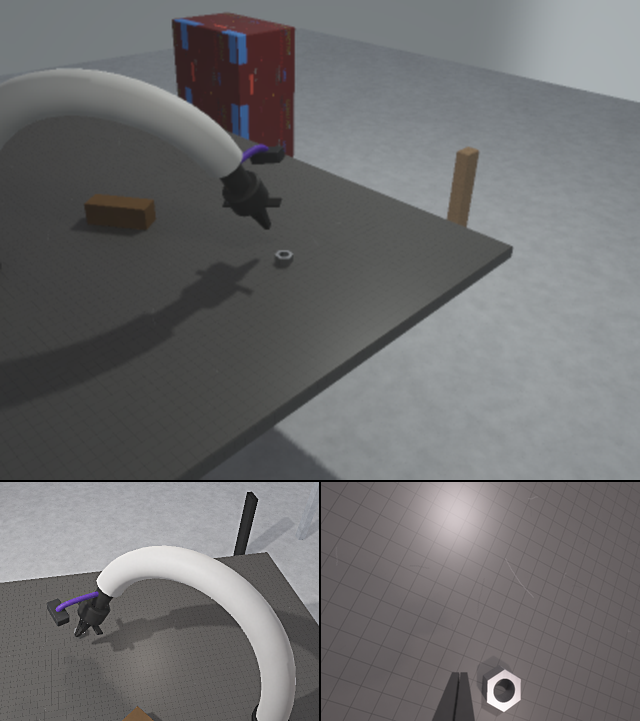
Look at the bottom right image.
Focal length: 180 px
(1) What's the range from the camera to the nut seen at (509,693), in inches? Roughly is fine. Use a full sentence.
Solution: The estimated depth of the nut seen at (509,693) from the camera is 7 inches.
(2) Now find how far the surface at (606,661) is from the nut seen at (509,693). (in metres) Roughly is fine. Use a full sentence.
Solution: In the real scene, the nut seen at (509,693) and the surface at (606,661) are separated by 0.13 metres, point to point.
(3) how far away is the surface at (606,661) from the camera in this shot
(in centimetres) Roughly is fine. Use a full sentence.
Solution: In this image, the depth of the surface at (606,661) is roughly 21 centimetres.
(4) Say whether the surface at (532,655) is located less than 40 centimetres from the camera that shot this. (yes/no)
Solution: yes
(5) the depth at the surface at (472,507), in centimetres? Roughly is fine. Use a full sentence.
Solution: Seen from the camera, the surface at (472,507) lies at a depth of 19 centimetres.
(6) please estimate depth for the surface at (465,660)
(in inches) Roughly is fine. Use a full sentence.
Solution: Seen from the camera, the surface at (465,660) lies at a depth of 7 inches.
